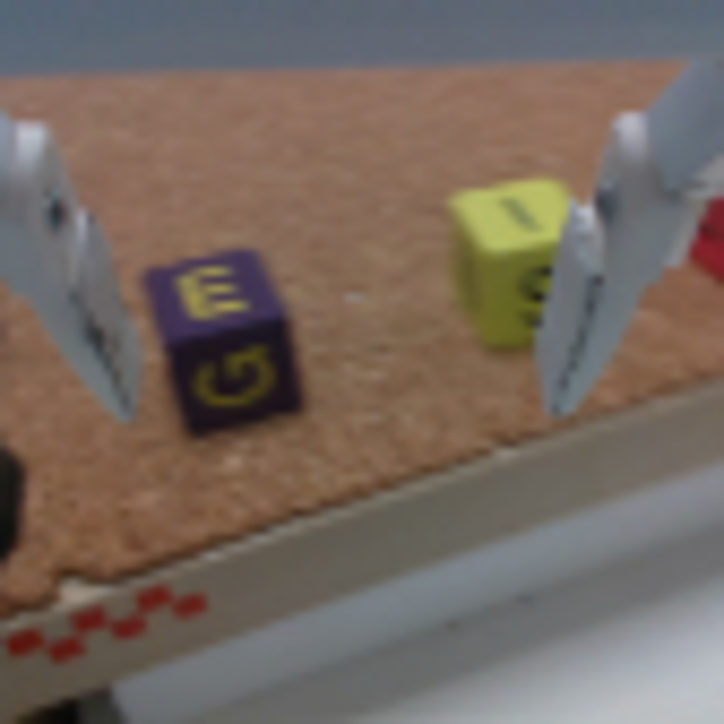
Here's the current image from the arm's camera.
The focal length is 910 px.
- Any yellow-green cube in view? Format: JSON
- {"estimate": true}
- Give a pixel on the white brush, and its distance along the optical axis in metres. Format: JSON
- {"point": null, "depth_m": null}
